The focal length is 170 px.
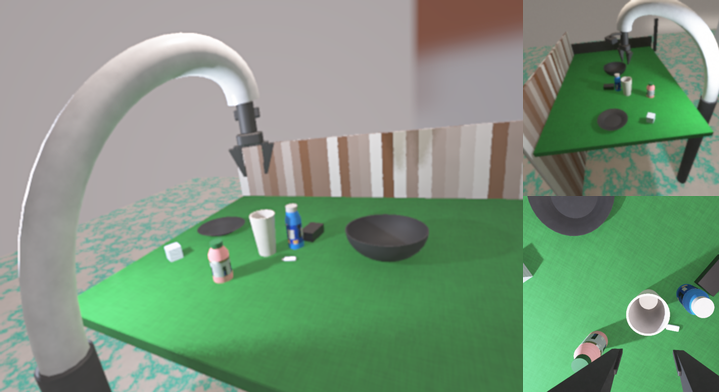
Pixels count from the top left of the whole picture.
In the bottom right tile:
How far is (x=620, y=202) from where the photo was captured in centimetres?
32.9

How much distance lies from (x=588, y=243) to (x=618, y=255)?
66mm

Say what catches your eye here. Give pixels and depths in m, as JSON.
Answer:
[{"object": "block", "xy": [716, 274], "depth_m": 0.293}, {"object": "plug", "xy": [672, 327], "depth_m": 0.349}, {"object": "cup", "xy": [648, 313], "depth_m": 0.328}, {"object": "bottle", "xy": [695, 300], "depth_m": 0.230}]

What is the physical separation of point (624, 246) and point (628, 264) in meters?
0.035

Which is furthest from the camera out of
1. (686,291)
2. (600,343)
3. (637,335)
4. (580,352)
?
(637,335)

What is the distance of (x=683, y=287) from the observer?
0.311 m

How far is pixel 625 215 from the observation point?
33.1 cm

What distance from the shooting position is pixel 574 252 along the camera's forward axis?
14.25 inches

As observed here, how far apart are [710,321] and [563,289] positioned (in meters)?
0.324

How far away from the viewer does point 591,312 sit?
379mm

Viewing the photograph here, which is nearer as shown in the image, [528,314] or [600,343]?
[600,343]

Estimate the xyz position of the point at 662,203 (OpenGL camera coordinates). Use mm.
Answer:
(81, 175, -315)

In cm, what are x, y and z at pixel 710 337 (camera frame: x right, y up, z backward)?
(19.8, -9.7, -34.4)

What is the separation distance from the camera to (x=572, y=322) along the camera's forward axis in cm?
39.1

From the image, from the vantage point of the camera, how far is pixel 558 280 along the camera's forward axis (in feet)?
1.242

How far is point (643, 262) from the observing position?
341 millimetres

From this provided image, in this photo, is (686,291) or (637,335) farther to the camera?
(637,335)

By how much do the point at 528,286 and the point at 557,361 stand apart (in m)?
0.179
